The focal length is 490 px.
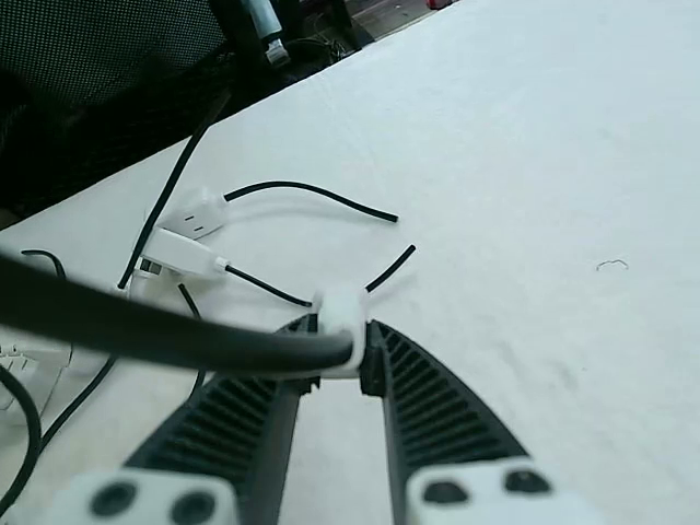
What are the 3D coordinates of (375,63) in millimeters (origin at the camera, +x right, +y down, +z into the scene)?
(13, -163, 404)

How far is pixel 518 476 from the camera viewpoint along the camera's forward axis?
0.08 metres

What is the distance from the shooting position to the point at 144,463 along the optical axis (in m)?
0.08

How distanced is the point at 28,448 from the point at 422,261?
24.9cm

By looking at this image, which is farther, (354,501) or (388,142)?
(388,142)

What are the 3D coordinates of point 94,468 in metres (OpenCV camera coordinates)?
(-0.145, 0.112, 0.270)

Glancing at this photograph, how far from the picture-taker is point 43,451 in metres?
0.29

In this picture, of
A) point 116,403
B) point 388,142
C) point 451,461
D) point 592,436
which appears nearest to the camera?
point 451,461

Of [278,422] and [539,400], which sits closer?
[278,422]

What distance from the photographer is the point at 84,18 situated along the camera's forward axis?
0.52 metres

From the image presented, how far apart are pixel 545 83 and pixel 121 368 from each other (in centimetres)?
33.0

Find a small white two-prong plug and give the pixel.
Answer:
(341,305)

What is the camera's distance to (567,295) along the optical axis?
0.25m

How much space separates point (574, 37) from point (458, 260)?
0.651ft

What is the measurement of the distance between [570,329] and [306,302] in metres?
0.14

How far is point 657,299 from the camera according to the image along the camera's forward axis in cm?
23.2

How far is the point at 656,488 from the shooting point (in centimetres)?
19.1

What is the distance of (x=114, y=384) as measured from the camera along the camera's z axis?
0.30m
